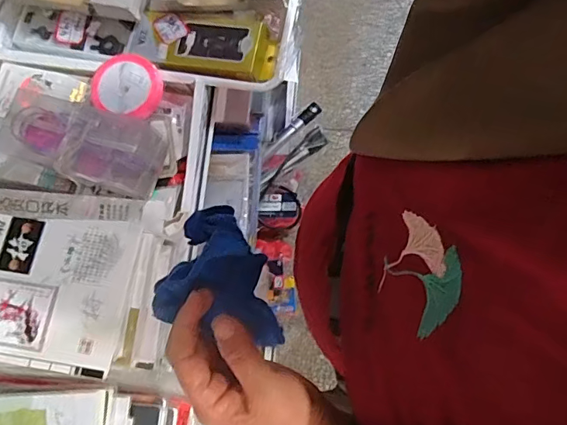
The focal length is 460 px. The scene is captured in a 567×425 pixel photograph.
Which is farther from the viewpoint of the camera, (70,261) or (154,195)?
(154,195)

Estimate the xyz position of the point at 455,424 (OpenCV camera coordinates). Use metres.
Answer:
(0.088, 0.108, 0.227)

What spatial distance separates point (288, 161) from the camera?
1154 millimetres

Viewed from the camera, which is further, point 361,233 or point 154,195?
point 154,195

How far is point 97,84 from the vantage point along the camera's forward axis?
0.573 metres

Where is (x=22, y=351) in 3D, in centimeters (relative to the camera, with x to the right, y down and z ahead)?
(-24.6, 13.2, 46.2)

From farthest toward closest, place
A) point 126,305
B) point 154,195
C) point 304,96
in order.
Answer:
point 304,96
point 154,195
point 126,305

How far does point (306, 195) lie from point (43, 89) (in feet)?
3.108

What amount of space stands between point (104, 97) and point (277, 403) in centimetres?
42.7

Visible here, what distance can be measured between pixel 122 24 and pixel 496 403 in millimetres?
631

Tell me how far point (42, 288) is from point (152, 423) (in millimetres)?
228

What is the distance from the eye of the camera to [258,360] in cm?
31.6

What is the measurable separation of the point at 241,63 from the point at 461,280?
443 millimetres

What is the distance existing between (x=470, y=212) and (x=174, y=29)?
1.679ft

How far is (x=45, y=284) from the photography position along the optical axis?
47.4 cm

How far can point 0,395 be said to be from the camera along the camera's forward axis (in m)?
0.559

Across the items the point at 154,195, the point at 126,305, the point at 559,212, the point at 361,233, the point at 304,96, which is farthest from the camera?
the point at 304,96

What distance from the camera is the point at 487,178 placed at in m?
0.216

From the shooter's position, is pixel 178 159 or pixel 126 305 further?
pixel 178 159

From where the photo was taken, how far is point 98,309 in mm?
461

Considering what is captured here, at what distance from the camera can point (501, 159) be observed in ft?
0.681

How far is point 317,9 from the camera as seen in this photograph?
160.2 cm

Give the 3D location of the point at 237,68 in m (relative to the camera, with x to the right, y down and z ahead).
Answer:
(-0.057, -0.183, 0.591)
